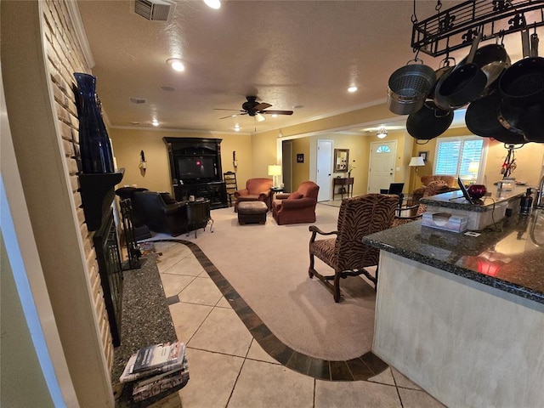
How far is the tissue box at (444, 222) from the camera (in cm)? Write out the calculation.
Opposite edges: (421, 217), (467, 225)
True span ≈ 34.2 cm
Span in the image = √((467 − 421)² + (225 − 217)²) = 47 px
Focal length ≈ 220 px
Depth = focal length × true span ÷ span in the image = 220 × 34.2 ÷ 47 = 160.1 cm
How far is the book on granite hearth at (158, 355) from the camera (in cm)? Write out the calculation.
Opposite edges: (134, 361), (185, 350)
True span ≈ 30.4 cm
Span in the image = √((185 − 134)² + (361 − 350)²) = 52 px
Depth = focal length × true span ÷ span in the image = 220 × 30.4 ÷ 52 = 128.6 cm
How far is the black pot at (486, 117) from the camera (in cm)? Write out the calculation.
Opposite edges: (492, 92), (492, 137)
True span ≈ 30.4 cm
Span in the image = 137 − 92 = 45 px
Depth = focal length × true span ÷ span in the image = 220 × 30.4 ÷ 45 = 148.6 cm
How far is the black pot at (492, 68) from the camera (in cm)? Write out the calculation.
Opposite edges: (478, 48), (495, 81)
True span ≈ 22.3 cm
Span in the image = √((495 − 478)² + (81 − 48)²) = 37 px
Depth = focal length × true span ÷ span in the image = 220 × 22.3 ÷ 37 = 132.6 cm
